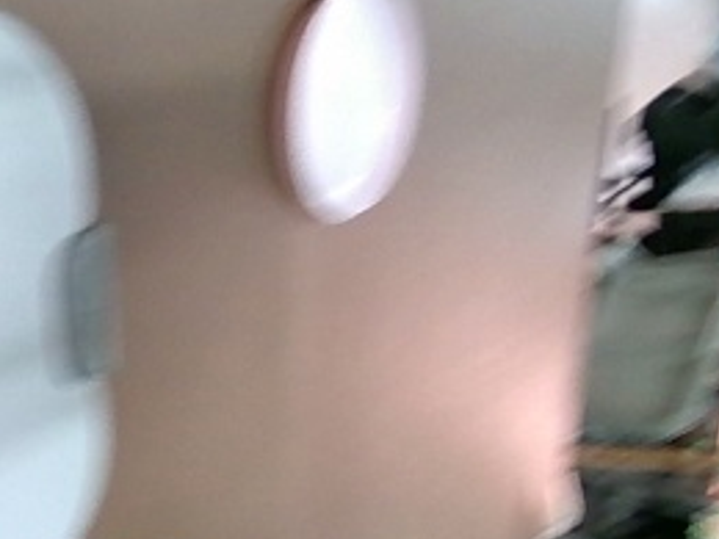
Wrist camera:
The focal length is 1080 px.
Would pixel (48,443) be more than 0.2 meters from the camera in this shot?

Yes.

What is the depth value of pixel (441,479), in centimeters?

124.2 centimeters.

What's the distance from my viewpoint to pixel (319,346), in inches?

36.9 inches.

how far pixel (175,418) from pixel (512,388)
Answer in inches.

27.8 inches.

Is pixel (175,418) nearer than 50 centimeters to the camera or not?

No.

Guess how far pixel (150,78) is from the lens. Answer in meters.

0.687 meters.

